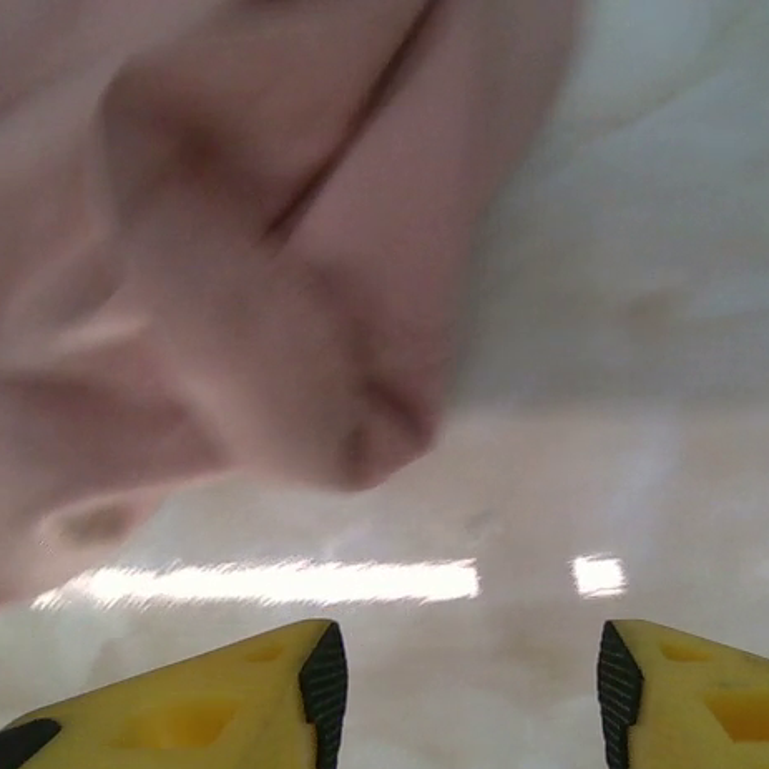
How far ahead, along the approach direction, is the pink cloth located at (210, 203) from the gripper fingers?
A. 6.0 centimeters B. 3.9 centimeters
A
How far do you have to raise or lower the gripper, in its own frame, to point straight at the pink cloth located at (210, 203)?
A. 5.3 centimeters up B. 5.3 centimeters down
A
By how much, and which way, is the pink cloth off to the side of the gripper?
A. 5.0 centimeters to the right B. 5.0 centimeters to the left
B
